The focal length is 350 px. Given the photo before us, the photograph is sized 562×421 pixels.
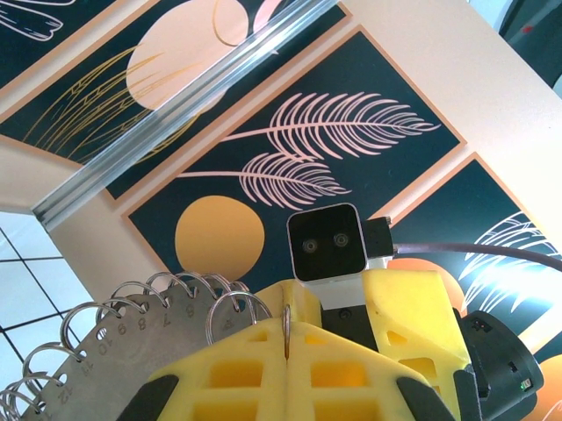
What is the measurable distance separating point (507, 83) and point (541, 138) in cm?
12.6

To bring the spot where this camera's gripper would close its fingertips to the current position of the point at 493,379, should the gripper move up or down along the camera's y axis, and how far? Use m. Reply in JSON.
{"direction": "down", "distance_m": 0.065}

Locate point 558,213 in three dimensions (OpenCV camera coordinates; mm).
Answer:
(540, 2, 666)

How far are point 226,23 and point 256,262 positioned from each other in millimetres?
441

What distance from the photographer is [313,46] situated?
0.713 metres

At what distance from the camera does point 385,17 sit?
2.332 ft

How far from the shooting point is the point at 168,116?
0.688 metres

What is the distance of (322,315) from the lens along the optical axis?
183 millimetres

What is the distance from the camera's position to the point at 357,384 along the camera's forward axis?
71mm

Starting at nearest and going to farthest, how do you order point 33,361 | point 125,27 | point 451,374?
point 451,374 → point 33,361 → point 125,27

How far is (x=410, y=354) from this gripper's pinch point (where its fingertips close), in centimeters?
4.3

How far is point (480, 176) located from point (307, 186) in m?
0.341

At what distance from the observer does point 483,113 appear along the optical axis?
2.253 feet

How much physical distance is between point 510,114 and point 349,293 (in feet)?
2.267

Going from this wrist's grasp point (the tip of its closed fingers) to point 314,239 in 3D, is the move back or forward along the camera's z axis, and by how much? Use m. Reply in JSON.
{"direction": "forward", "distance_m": 0.104}

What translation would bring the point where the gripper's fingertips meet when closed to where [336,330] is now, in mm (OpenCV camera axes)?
(28, 26, 82)

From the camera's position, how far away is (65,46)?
0.431m

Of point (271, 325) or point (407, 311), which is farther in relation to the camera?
point (407, 311)

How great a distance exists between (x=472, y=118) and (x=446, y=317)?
702mm

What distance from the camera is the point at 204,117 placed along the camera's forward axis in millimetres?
711

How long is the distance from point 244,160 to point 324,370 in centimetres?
64.9

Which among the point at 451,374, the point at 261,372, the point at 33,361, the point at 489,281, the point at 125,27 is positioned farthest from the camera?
the point at 489,281

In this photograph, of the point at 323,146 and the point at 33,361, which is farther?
the point at 323,146

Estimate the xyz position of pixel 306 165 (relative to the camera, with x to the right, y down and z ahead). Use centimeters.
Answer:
(5.3, -9.4, 69.6)

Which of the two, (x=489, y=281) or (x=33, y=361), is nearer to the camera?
(x=33, y=361)

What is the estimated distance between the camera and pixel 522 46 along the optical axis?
1864mm

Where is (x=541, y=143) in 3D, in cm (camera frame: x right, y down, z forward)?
(51.6, -13.6, 67.6)
